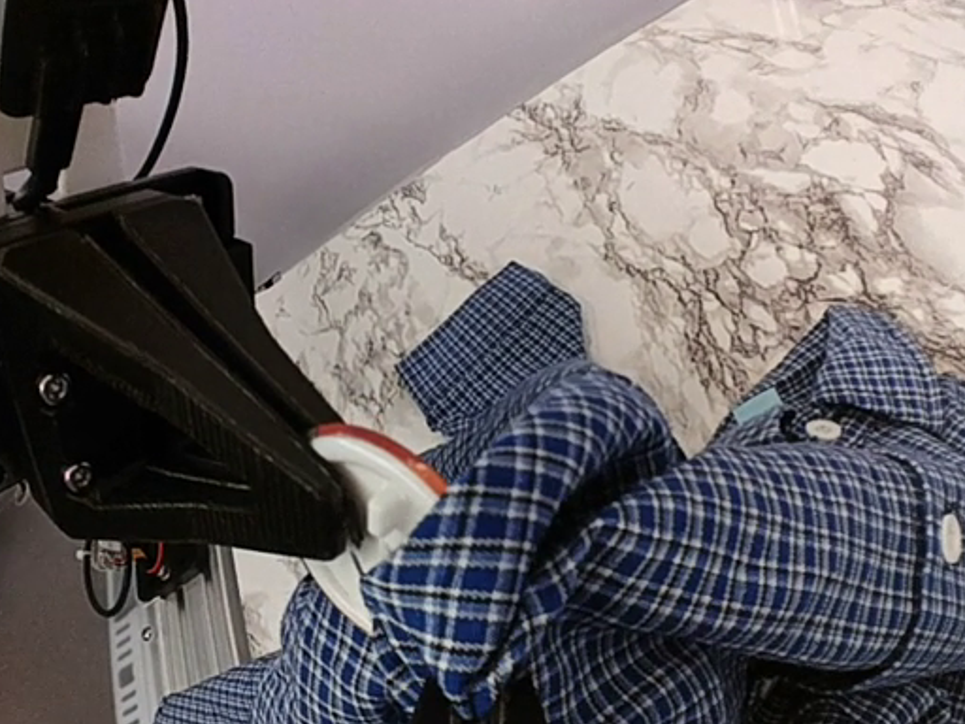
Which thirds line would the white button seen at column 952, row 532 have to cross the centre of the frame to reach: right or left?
Left

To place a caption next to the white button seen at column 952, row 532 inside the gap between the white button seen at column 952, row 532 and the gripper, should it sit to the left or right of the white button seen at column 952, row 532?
Left

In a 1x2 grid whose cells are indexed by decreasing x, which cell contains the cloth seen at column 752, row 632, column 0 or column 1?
Column 0

